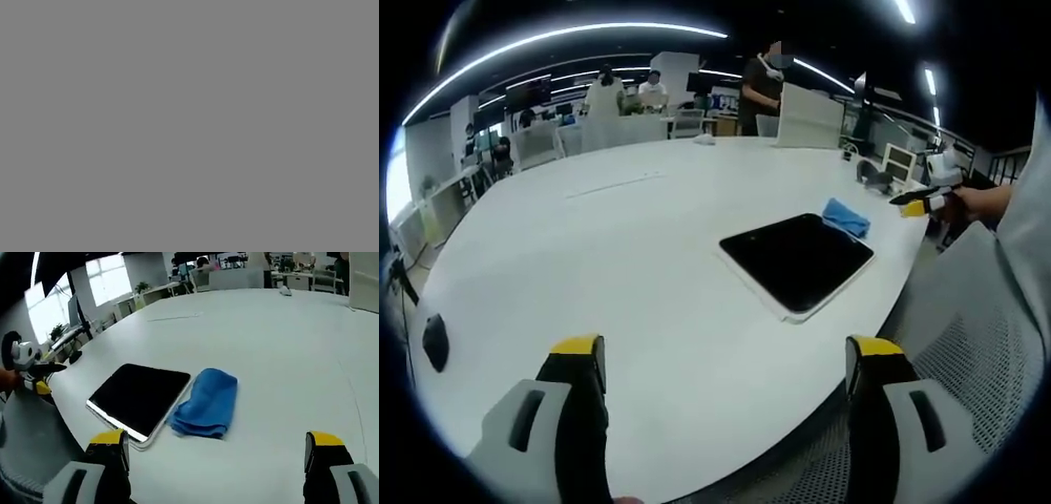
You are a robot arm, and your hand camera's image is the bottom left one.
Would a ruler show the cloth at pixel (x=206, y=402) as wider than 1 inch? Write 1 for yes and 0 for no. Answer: 1
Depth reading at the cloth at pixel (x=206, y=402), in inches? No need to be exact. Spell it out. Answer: Eight inches.
